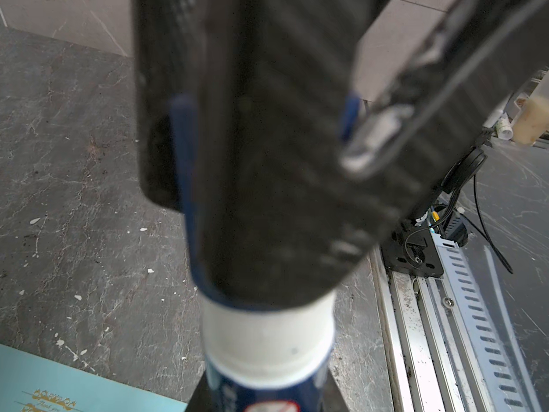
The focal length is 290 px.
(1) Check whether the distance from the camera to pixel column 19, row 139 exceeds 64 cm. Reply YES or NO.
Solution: NO
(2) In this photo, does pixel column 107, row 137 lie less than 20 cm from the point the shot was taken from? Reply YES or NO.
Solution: NO
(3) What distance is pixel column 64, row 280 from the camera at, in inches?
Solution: 10.2 in, roughly.
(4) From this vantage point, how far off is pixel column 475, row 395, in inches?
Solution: That's 10.6 in.
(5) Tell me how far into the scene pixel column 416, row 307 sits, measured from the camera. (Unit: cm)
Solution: 32.3 cm, roughly.
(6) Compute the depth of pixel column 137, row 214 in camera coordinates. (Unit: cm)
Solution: Roughly 32.6 cm.
